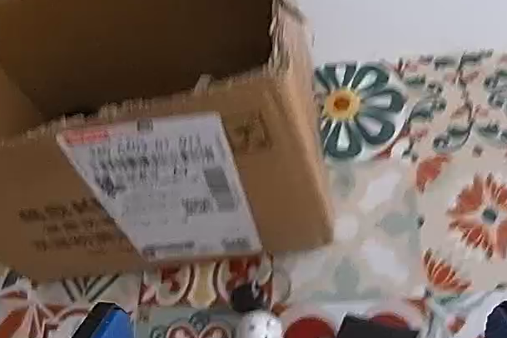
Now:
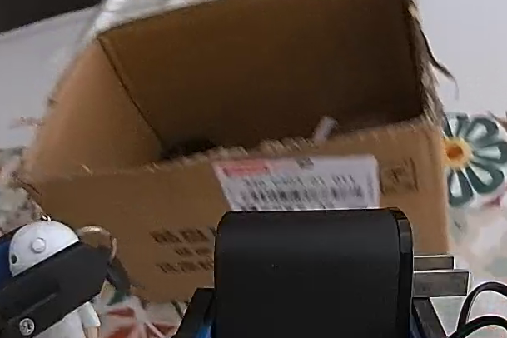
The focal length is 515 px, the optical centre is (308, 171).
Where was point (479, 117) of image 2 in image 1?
[368, 65]
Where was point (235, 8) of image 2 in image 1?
out of view
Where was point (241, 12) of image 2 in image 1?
out of view
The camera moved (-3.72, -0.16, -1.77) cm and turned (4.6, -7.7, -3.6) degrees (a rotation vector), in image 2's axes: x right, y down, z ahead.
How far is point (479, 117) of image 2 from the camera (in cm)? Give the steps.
Match in image 1: (368, 65)
Lens distortion: too large to triangulate
Estimated depth ≈ 41.1 cm
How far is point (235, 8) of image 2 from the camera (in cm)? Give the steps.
Match in image 1: out of view, so can't triangulate
Estimated depth ≈ 33.7 cm
